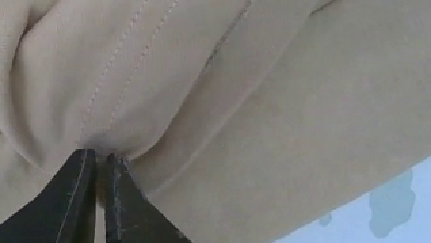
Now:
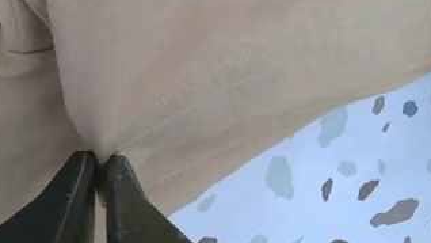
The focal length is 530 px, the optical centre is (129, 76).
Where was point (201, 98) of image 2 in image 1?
hidden
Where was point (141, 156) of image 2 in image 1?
out of view
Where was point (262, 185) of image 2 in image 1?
out of view
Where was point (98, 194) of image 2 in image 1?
on the gripper
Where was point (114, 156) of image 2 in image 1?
on the gripper
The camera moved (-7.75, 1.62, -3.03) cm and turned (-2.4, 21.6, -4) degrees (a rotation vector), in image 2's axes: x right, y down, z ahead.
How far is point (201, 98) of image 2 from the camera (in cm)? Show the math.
Match in image 1: hidden, so can't triangulate
Estimated depth: about 16.1 cm
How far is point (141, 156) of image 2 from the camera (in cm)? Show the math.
Match in image 1: out of view, so can't triangulate
Estimated depth: about 16.1 cm
